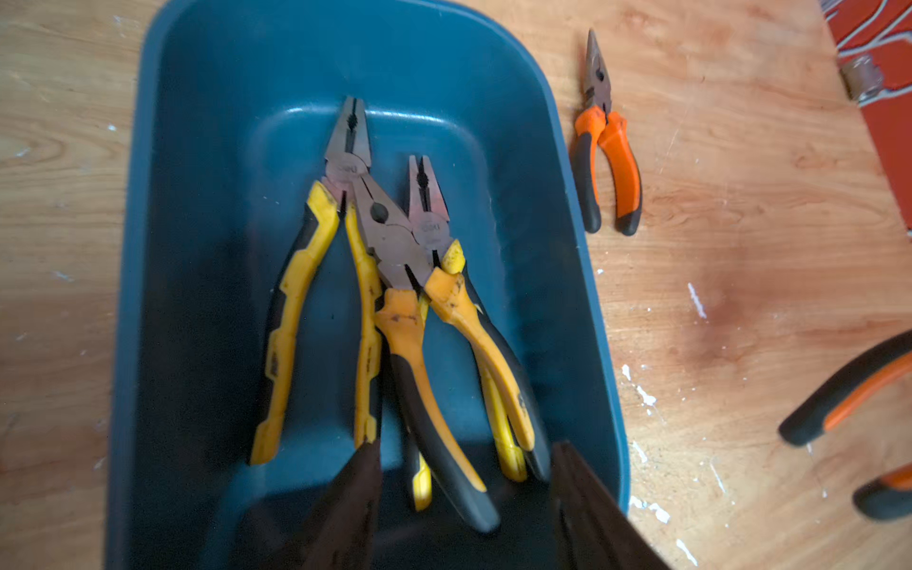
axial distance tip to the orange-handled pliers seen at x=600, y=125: 19 cm
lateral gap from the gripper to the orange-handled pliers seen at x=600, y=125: right 10 cm
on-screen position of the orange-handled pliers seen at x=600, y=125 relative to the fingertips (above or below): above
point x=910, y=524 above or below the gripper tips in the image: below
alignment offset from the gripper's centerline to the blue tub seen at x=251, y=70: left 10 cm, up 10 cm
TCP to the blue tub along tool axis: 11 cm
